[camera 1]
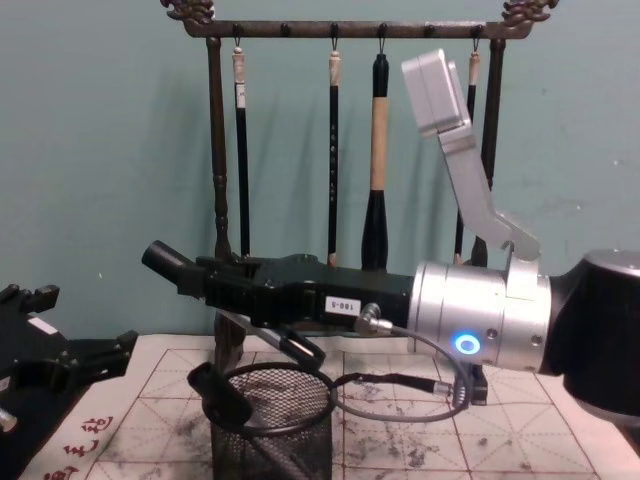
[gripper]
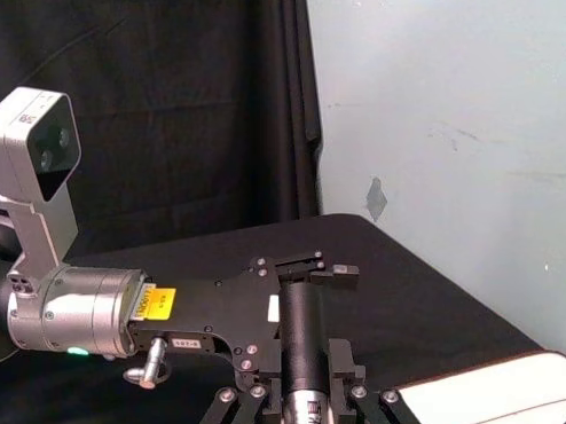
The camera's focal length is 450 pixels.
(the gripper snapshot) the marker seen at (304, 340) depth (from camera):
15.2 cm
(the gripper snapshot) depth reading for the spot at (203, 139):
91.5 cm
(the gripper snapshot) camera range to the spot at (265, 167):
99.2 cm
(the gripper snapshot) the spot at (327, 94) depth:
88.0 cm
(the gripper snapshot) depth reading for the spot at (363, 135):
75.6 cm
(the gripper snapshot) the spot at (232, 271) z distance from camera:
63.0 cm
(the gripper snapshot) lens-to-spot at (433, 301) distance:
52.1 cm
